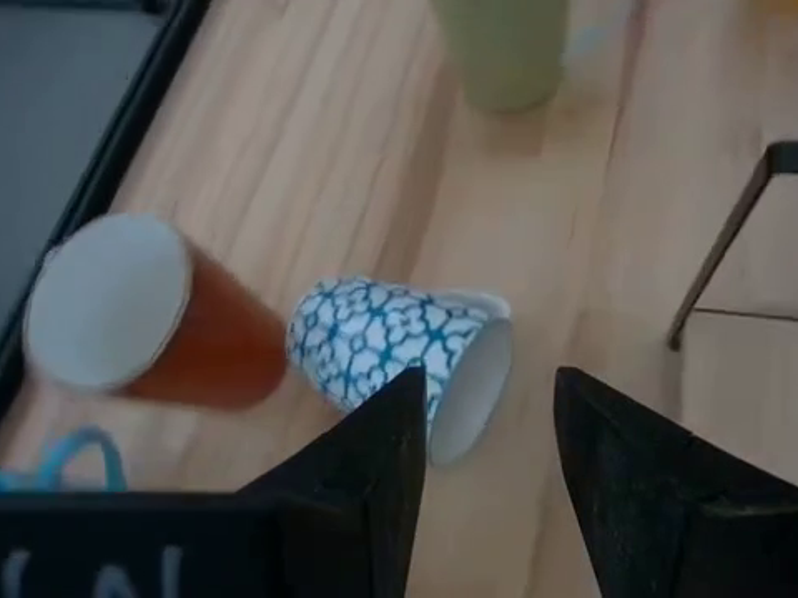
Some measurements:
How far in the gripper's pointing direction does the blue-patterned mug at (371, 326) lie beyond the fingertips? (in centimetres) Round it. 14 cm
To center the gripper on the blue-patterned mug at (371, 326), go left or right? left
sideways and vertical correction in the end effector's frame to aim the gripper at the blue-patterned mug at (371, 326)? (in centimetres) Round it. left by 5 cm; down by 4 cm
